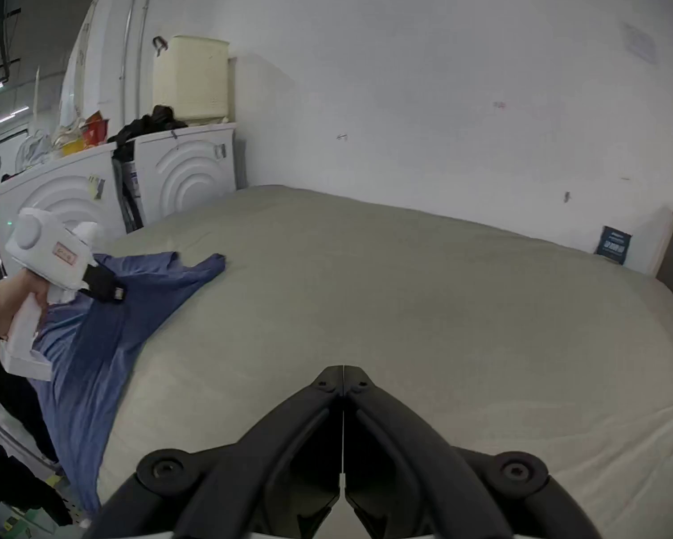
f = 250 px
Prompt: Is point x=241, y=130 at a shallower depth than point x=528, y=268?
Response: No

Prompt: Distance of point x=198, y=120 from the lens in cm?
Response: 102.1 cm

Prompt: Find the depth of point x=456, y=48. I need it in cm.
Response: 62.7 cm

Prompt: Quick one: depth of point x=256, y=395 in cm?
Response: 27.8 cm

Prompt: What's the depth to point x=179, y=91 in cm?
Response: 84.6 cm

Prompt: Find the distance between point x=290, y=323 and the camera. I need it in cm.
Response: 39.5 cm

